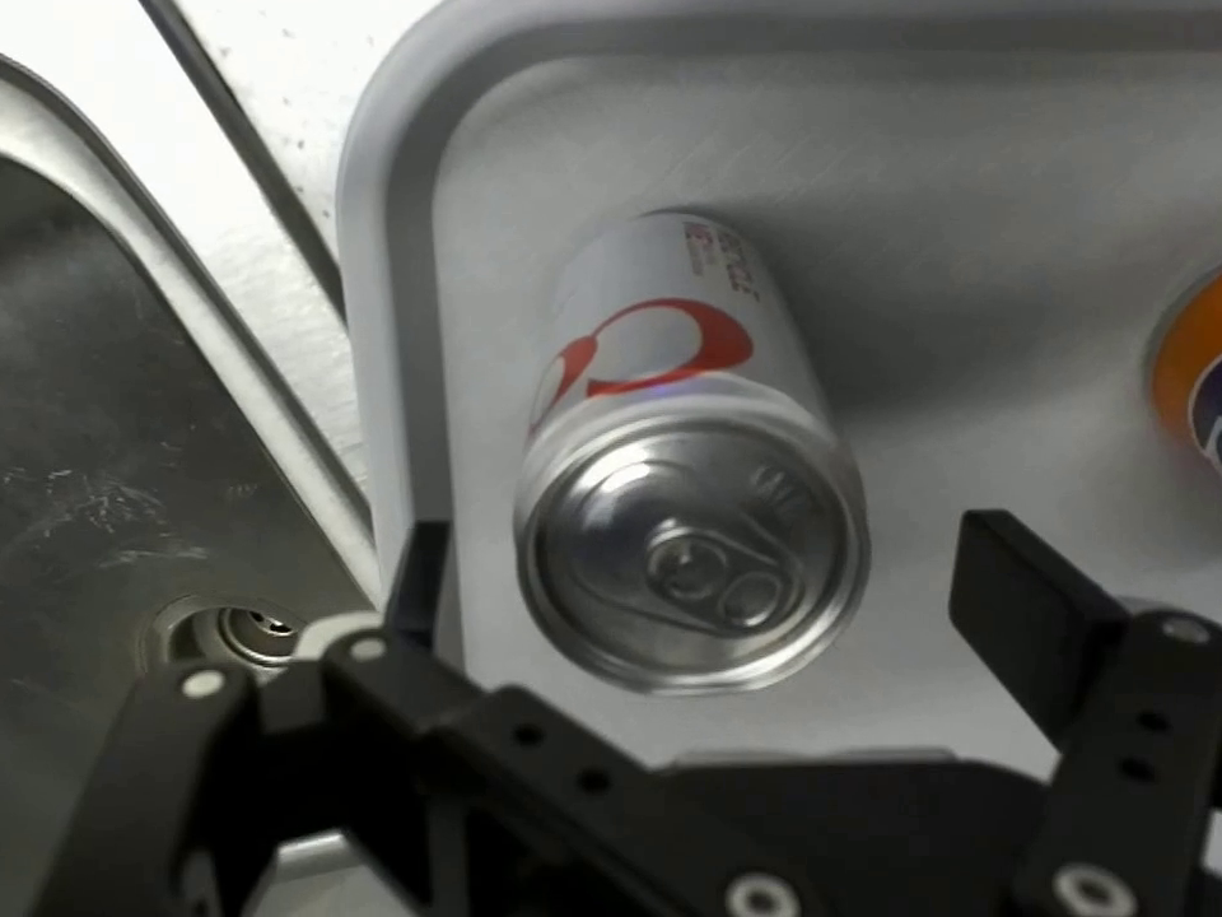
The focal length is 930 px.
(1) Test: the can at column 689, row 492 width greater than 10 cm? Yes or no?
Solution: no
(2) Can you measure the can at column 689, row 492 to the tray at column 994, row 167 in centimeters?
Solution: 12.8
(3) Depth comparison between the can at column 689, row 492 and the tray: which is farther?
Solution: tray
